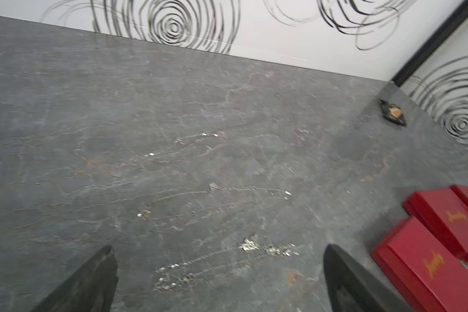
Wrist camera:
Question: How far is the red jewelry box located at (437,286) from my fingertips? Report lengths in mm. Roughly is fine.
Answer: 319 mm

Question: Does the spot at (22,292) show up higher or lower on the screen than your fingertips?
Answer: lower

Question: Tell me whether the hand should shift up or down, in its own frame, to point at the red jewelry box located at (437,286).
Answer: down

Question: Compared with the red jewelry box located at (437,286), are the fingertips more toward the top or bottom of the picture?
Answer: top

